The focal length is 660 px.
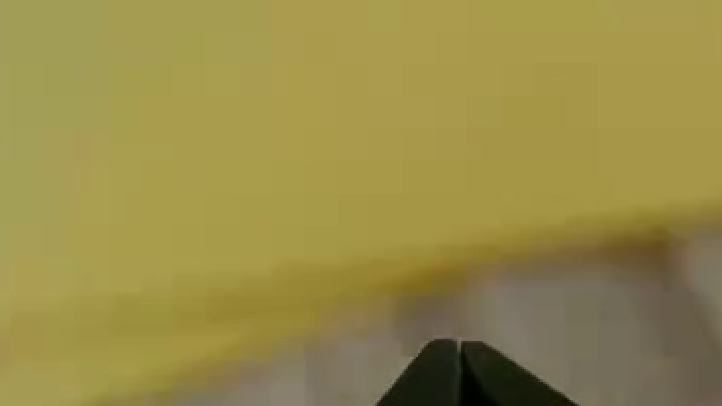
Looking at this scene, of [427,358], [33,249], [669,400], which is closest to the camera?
[427,358]

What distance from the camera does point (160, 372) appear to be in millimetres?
160

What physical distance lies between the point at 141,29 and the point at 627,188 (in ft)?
0.52

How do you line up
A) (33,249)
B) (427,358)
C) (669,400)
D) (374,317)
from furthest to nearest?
1. (33,249)
2. (374,317)
3. (669,400)
4. (427,358)

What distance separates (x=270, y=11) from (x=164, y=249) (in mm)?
86

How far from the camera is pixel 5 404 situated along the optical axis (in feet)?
0.54

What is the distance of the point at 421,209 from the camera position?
169mm

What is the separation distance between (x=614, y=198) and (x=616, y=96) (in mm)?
32

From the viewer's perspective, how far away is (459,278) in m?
0.16

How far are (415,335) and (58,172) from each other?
0.12 meters

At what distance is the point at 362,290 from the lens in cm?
16.1

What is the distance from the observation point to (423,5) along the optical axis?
0.678ft

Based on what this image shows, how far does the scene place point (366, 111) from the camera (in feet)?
0.62

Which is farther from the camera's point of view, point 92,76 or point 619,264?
point 92,76

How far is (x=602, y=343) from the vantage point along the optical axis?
0.14 metres

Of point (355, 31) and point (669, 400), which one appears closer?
point (669, 400)

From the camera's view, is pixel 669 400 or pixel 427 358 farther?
pixel 669 400

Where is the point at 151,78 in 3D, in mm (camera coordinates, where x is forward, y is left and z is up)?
(213, 64, 38)

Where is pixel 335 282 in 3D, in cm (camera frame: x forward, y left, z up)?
(16.3, 0.6, -2.0)

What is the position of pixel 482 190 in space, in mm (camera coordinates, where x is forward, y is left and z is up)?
(168, -31, 3)

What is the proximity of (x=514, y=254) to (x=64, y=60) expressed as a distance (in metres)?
0.16

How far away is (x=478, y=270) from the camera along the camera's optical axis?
157 mm

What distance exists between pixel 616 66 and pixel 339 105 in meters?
0.08
